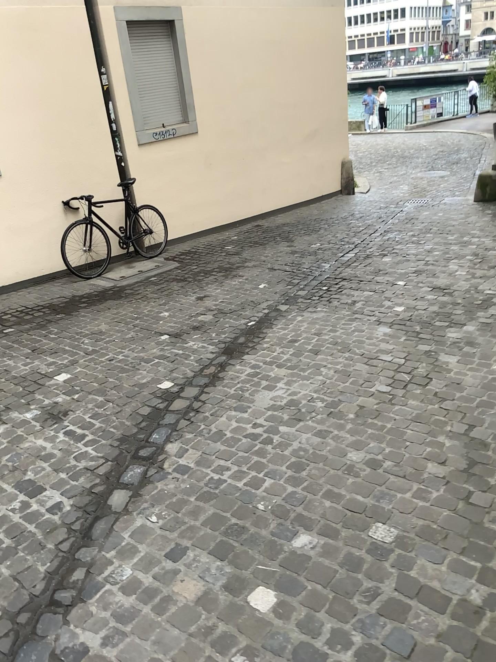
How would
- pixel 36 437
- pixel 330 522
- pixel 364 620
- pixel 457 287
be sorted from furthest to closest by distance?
1. pixel 457 287
2. pixel 36 437
3. pixel 330 522
4. pixel 364 620

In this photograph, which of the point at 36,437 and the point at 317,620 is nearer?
the point at 317,620

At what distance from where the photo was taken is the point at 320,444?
2.81m

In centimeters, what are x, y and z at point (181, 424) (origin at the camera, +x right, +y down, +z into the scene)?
(-38, 58, 316)

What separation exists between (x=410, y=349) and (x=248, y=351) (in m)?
1.16

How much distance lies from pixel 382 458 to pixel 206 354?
1.79 m

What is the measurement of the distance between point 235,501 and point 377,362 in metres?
1.62

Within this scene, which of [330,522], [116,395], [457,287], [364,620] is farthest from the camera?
[457,287]

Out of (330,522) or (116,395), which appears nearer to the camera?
(330,522)

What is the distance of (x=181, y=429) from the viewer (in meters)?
3.10

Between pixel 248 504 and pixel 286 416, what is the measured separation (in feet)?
2.55

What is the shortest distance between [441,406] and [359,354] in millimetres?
850

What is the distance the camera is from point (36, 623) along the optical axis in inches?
76.7

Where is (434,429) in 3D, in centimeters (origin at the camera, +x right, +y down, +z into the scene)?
(97, 55, 285)

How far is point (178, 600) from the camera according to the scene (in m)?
1.97

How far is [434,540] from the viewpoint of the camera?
2102 mm

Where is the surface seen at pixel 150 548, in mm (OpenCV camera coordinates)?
(-395, 913, 2240)

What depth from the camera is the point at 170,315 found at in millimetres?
4965

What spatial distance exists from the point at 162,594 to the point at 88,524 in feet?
1.92

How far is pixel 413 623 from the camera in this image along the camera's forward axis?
1.78 meters

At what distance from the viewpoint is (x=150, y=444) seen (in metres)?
2.98

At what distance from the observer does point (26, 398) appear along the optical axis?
3.57m
